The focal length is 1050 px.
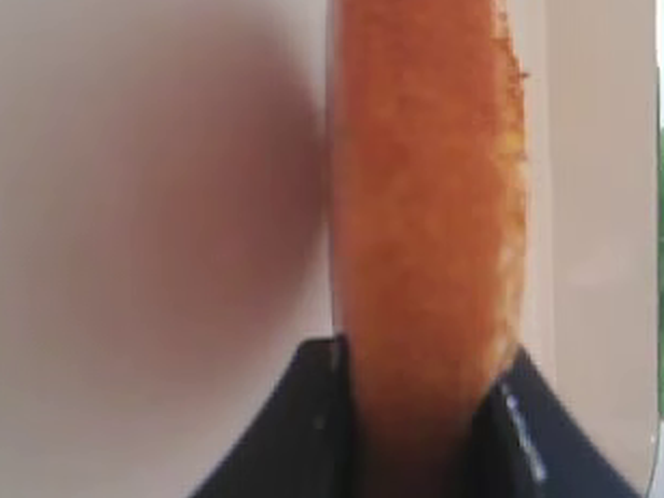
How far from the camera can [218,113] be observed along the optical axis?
0.17m

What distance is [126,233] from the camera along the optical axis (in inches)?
6.14

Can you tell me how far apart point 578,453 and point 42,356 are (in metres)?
0.08

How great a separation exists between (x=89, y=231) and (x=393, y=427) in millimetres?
68

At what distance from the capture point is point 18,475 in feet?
0.49

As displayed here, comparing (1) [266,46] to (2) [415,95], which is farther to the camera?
(1) [266,46]

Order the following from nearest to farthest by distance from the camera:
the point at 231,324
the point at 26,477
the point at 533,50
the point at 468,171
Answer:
1. the point at 468,171
2. the point at 26,477
3. the point at 231,324
4. the point at 533,50

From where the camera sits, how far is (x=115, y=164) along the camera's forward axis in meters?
0.15

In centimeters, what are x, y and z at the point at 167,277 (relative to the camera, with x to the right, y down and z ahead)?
(-2.5, 0.4, 16.4)

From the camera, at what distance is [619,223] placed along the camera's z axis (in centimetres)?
25.1

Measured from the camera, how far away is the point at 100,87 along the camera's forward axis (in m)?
0.15

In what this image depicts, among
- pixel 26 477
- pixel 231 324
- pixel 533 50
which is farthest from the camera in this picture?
pixel 533 50

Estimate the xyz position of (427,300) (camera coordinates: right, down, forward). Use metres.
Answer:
(0.008, 0.005, 0.093)

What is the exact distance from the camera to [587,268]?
0.26 metres

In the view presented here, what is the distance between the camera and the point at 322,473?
0.294 ft

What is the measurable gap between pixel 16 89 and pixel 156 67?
2.3 centimetres

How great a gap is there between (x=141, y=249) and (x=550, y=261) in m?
0.13

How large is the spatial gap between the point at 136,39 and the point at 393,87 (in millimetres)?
69

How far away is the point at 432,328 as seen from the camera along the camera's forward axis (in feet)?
0.31

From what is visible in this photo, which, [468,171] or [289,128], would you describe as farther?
[289,128]

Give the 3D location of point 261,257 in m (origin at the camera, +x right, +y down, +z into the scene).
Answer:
(-0.012, 0.001, 0.179)

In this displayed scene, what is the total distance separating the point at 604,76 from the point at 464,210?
161 mm

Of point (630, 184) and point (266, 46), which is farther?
point (630, 184)
